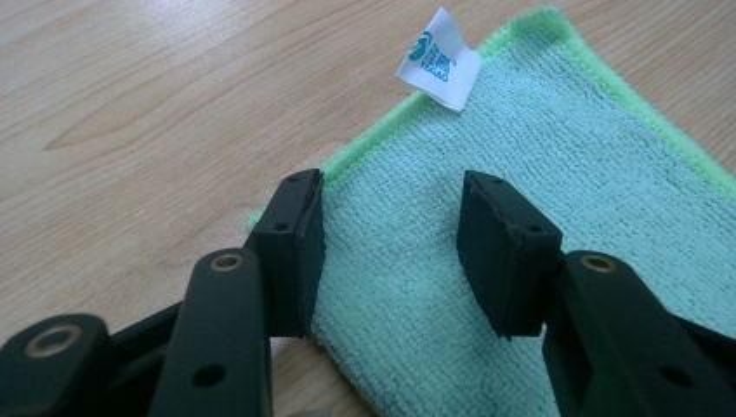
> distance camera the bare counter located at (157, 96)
0.124 metres
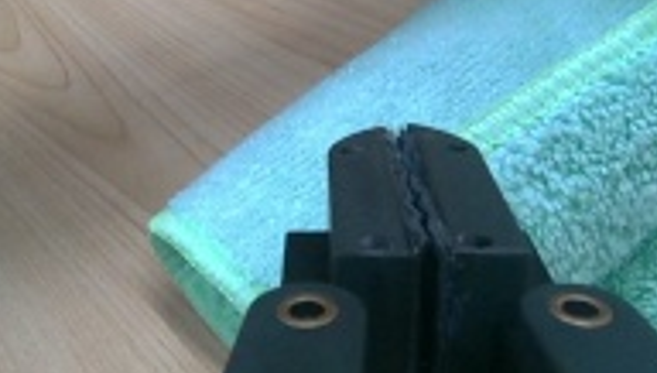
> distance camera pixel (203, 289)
0.157 metres
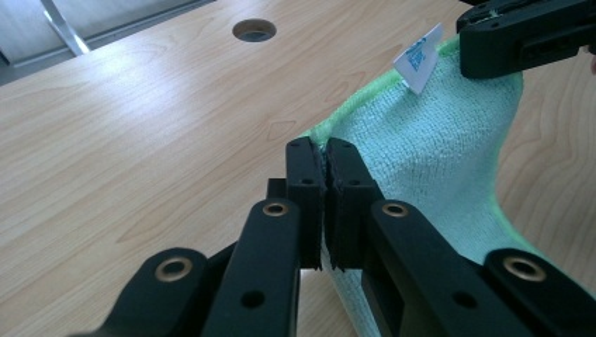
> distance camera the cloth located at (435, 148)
0.109 metres
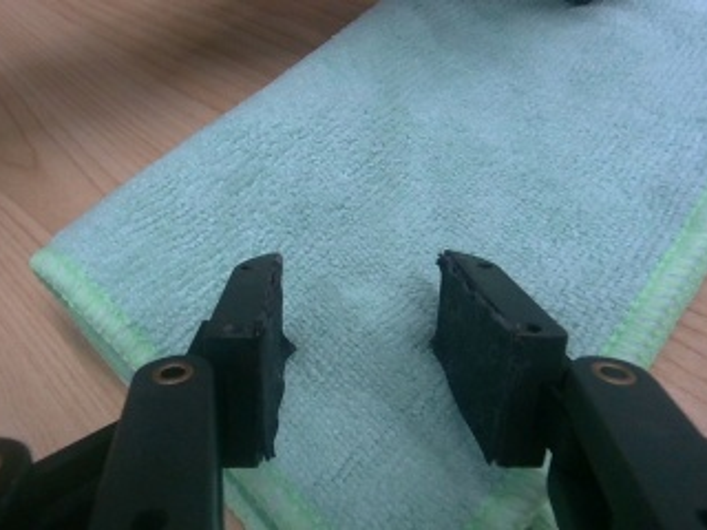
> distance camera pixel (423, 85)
0.154 metres
